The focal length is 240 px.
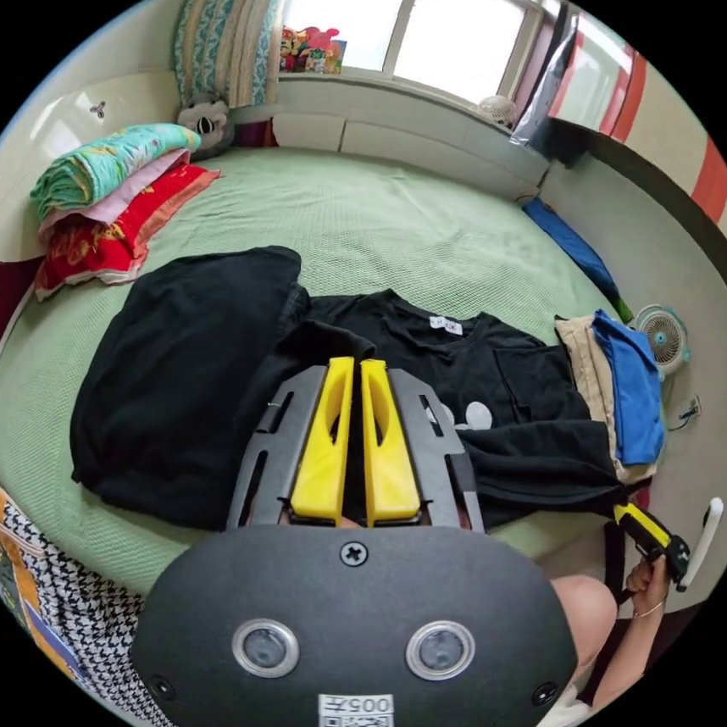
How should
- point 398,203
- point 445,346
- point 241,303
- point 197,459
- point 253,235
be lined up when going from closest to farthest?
point 197,459 → point 241,303 → point 445,346 → point 253,235 → point 398,203

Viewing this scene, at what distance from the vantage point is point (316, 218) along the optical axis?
0.66 meters

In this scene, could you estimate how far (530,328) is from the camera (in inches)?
22.18

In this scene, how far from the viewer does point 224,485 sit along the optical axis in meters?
0.25

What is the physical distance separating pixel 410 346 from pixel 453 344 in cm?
10.1

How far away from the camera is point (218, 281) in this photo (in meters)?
0.39

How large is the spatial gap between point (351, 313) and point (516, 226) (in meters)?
1.35

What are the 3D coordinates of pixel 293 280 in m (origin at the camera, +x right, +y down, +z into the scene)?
(-0.134, -0.159, 0.433)

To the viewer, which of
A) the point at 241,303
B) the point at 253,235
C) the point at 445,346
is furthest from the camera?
the point at 253,235

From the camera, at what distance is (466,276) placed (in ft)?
2.04

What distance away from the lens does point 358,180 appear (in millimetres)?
959

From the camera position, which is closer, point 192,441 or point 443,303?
point 192,441

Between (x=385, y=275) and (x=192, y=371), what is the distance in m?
0.45

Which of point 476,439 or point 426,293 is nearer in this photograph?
point 476,439

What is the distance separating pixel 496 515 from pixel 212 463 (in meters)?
0.44

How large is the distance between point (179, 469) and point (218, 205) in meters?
0.88

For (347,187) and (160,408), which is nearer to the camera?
(160,408)

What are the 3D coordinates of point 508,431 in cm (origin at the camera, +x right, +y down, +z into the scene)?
(27.8, 12.7, 39.5)

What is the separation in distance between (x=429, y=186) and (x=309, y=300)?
4.046 ft

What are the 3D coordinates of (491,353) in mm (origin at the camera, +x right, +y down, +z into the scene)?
(285, -24, 486)

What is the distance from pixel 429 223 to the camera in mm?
793

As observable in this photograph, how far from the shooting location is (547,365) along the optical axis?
49.1 centimetres

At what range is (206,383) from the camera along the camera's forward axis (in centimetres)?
29.3
